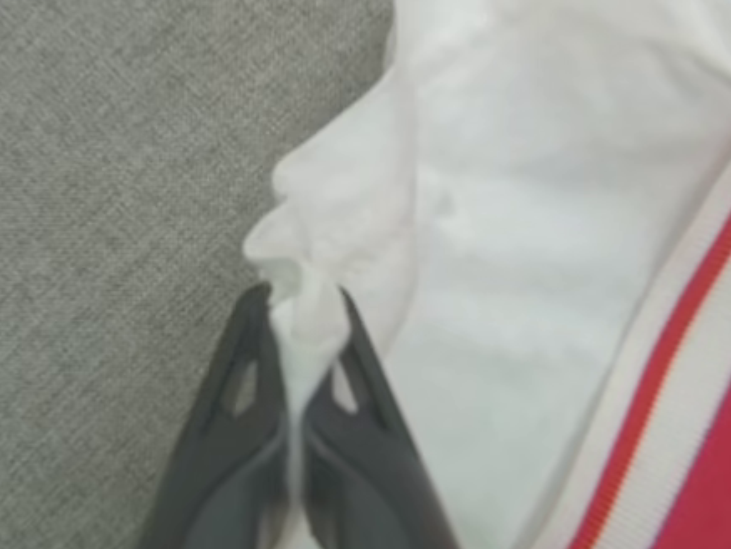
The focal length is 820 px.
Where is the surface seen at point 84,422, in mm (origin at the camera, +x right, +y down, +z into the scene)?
(-49, 26, 139)

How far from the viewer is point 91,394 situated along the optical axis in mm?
140

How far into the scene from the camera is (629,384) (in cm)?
14.2

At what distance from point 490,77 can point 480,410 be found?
0.185 ft

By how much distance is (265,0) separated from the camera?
15.0 cm

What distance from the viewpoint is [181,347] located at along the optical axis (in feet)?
0.463

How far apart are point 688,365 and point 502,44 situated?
0.062 m

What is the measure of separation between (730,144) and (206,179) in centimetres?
9.1

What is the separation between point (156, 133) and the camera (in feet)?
0.480

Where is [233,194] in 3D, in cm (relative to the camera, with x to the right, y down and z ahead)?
(-2.4, -1.4, 14.5)

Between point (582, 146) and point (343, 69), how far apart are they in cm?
4.4

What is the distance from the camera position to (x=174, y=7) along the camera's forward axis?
0.150 m

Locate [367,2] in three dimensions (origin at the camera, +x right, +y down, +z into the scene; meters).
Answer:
(0.000, -0.050, 0.150)

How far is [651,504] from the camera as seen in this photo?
5.40 inches

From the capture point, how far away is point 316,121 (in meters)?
0.146

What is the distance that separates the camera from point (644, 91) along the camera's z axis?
5.69 inches

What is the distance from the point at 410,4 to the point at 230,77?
0.035m

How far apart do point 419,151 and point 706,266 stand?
0.052 meters
